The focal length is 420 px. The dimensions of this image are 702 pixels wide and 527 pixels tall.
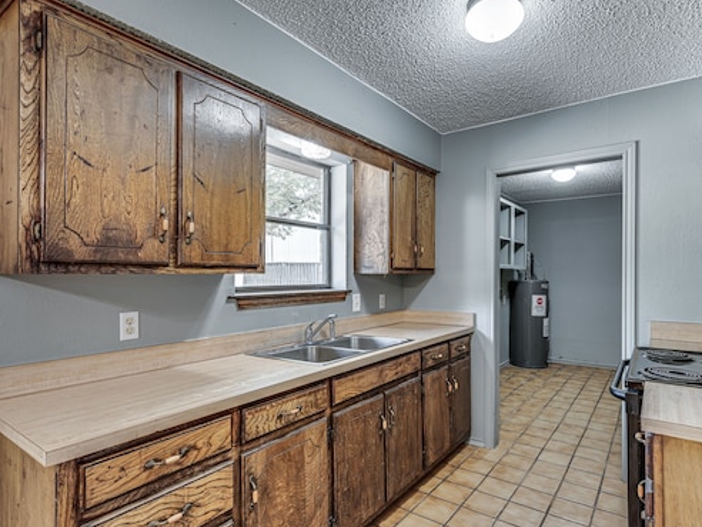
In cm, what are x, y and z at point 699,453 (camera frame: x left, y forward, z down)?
(-96, 105, 52)

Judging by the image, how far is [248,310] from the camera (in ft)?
7.17

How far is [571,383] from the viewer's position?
4589 mm

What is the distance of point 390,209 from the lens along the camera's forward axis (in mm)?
2810

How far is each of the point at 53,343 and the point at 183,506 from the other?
0.75 m

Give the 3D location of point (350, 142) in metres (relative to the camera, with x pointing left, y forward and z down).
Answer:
(-0.01, 2.54, -0.73)

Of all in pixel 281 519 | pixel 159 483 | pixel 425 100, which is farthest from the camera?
pixel 425 100

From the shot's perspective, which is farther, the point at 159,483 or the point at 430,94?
the point at 430,94

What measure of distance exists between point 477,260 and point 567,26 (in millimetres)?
1640

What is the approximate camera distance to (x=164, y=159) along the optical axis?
1.59 metres

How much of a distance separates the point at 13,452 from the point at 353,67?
86.6 inches

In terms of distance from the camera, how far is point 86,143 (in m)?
1.39

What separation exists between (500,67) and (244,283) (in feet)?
6.00

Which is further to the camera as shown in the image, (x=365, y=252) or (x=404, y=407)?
(x=365, y=252)

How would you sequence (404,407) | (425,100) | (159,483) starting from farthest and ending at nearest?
(425,100) → (404,407) → (159,483)

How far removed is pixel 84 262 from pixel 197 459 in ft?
2.33

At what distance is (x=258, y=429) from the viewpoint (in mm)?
1505

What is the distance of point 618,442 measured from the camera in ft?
9.74

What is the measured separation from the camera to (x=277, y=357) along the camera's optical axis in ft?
6.68

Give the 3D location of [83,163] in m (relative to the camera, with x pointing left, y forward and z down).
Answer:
(0.82, 1.38, -0.31)

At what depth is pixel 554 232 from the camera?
19.0ft

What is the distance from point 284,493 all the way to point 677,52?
279cm

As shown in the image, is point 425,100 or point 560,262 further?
point 560,262
